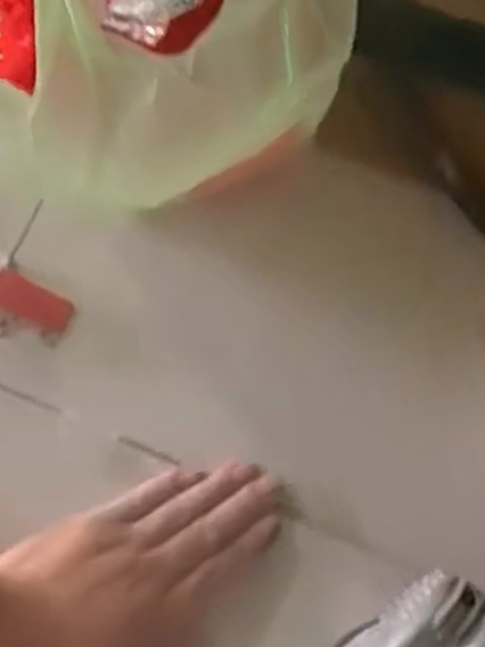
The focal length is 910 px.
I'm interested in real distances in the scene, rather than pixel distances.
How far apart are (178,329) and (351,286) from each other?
0.12 m

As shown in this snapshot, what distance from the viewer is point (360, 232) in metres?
0.59

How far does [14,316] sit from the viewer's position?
568 millimetres

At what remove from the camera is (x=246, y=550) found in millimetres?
526

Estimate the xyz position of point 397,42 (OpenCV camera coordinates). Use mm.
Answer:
(106, -191, 603)

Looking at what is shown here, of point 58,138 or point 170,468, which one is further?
point 170,468

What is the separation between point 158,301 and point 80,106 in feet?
0.55

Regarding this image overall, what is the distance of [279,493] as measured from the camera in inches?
21.43

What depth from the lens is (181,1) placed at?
22.54 inches

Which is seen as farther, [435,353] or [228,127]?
[435,353]

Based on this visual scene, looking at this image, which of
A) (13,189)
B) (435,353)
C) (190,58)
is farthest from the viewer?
(435,353)

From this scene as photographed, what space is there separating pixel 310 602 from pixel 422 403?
0.14 metres

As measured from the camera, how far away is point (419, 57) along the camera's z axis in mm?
601

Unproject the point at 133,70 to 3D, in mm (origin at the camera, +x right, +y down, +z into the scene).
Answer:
(-52, -121, 426)

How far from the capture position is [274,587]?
534mm

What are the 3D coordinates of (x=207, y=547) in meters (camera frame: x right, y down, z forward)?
(-0.020, 0.124, 0.524)

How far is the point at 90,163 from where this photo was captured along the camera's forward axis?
1.632 feet

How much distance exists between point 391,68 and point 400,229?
0.11 m

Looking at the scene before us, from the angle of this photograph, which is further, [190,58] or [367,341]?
[367,341]

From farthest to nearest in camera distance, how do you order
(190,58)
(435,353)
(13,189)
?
1. (435,353)
2. (13,189)
3. (190,58)

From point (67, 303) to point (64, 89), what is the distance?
0.16 meters

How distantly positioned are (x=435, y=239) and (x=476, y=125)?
0.08 meters

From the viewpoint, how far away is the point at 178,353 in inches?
23.27
